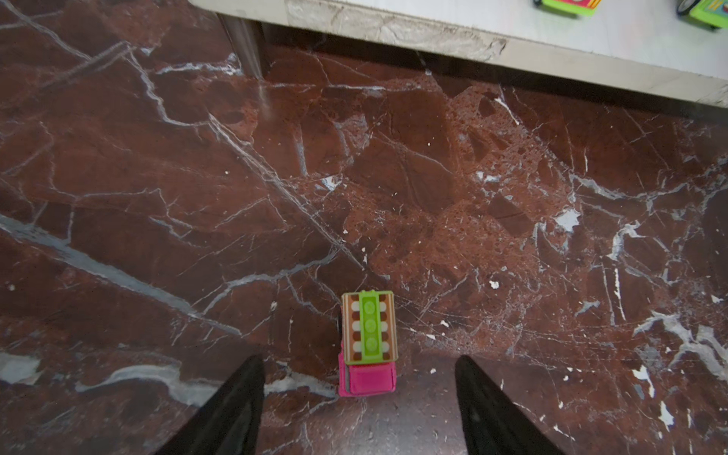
> How far am I from the pink-and-green truck at (x=368, y=338), measured at the fingertips? [inches] Just the number.
1.0
